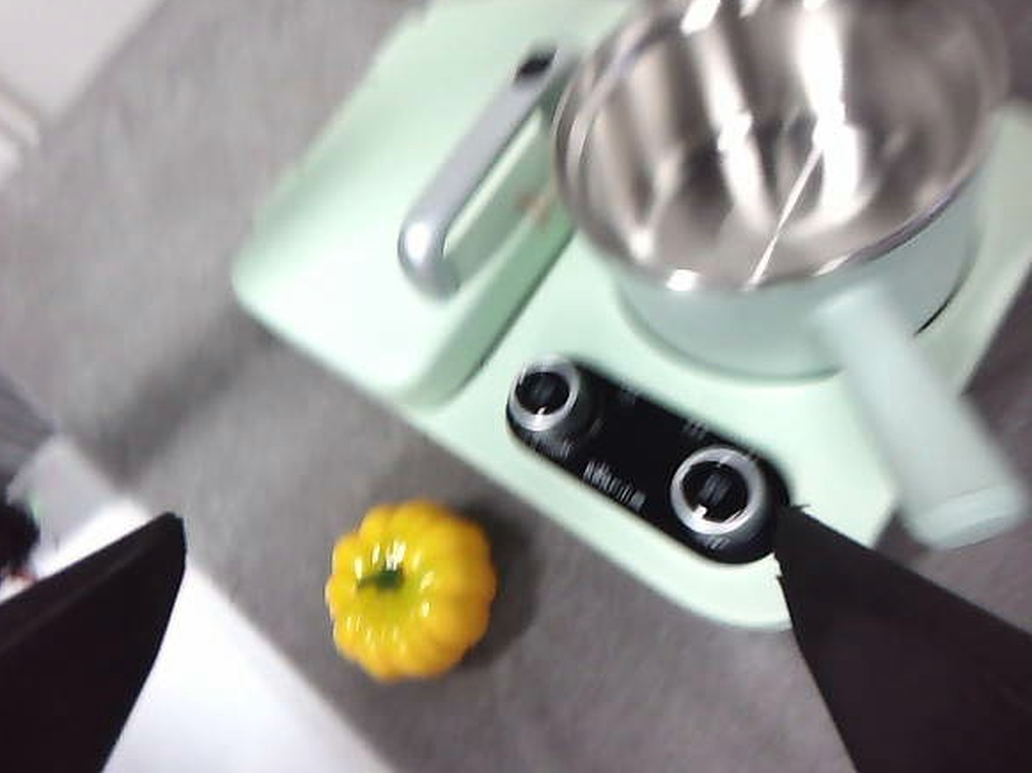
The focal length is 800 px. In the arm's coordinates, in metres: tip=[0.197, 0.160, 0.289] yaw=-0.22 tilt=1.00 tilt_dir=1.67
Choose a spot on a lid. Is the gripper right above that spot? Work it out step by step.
Lid: at (320, 275)
Going straight down, the gripper lands at: (766, 729)
Gap right in the image ≈ -0.174 m
Gap up in the image ≈ 0.215 m
Image right, in the arm's axes = (cos(yaw), sin(yaw)) = (cos(-0.22), sin(-0.22)) = (0.976, -0.218)
Image up, in the arm's axes = (-sin(yaw), cos(yaw)) = (0.218, 0.976)
Move = gap right × image right + gap up × image up = -0.174 × (0.976, -0.218) + 0.215 × (0.218, 0.976) = (-0.123, 0.248) m
Target = tip + move = (0.197, 0.160) + (-0.123, 0.248) = (0.074, 0.408) m
Distance to move = √((-0.123)² + 0.248²) = 0.277 m
Lined up (within 0.02 m)? 0.277 ≥ 0.02, so no
